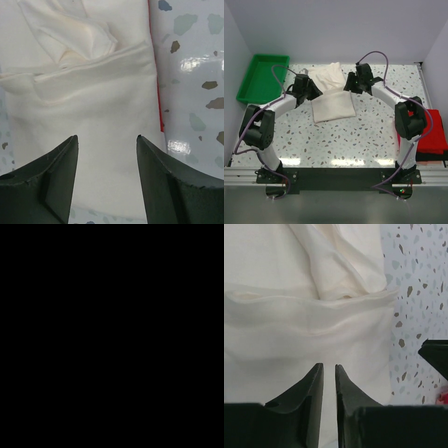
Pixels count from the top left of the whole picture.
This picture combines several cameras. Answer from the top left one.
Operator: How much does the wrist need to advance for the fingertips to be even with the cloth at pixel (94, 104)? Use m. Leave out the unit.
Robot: 0.092
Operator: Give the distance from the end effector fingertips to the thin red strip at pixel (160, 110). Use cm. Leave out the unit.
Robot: 9.6
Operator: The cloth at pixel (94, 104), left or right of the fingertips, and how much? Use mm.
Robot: left by 16
